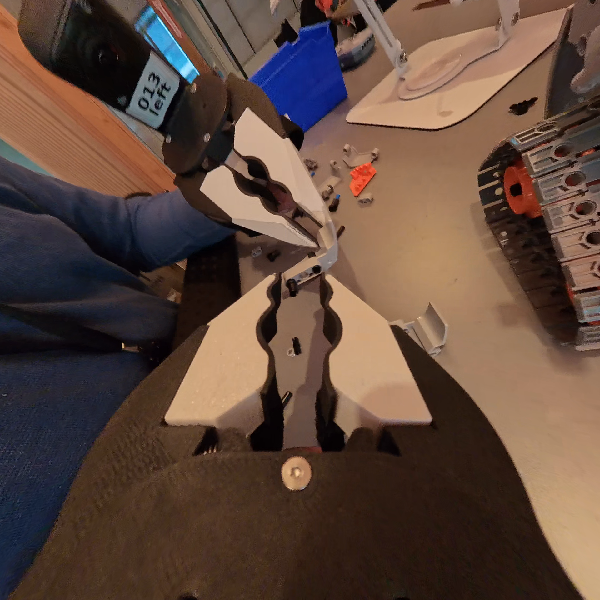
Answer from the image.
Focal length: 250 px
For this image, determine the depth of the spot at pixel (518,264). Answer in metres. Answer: About 0.155 metres
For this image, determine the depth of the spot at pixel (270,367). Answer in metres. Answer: About 0.077 metres
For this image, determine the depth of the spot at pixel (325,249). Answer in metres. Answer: About 0.144 metres
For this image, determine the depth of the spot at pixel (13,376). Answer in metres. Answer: About 0.174 metres
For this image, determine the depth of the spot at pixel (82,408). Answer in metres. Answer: About 0.196 metres
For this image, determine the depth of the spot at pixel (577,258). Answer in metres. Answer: About 0.098 metres
